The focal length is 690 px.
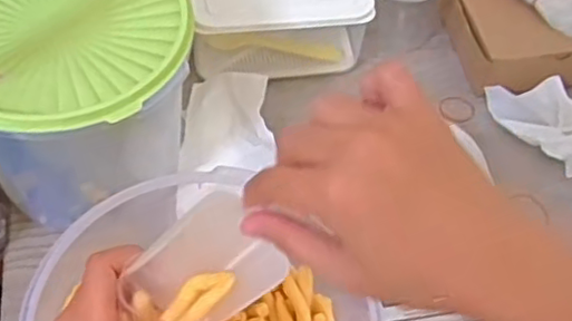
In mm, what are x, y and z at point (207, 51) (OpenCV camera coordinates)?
(-86, -120, 762)

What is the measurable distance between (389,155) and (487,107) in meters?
0.52

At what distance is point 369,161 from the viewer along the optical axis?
0.866ft

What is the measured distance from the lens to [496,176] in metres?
0.70

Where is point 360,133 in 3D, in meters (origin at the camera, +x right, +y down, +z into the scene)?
(0.029, -0.011, 0.270)

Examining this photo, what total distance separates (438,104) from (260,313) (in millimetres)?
371

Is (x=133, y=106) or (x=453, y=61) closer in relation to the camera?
(x=133, y=106)

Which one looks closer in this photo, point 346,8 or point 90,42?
point 90,42

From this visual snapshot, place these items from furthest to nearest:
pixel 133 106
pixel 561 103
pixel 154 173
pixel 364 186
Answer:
pixel 561 103 > pixel 154 173 > pixel 133 106 > pixel 364 186

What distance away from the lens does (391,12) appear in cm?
84.6

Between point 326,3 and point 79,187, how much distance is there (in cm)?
30.6

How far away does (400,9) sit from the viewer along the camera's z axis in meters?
0.84

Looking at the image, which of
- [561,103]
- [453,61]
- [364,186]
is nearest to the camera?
[364,186]

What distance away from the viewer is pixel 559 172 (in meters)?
0.70

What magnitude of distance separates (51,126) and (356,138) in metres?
0.28

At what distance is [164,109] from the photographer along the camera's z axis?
63.2 cm

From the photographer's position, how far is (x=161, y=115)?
632 millimetres

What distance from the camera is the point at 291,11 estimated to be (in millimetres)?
700

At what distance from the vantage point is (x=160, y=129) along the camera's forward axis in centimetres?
63.7

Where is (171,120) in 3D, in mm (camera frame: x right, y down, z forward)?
(-107, -37, 637)

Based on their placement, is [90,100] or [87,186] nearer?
[90,100]

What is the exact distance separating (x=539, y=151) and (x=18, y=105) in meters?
0.51

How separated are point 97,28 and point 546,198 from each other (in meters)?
0.46
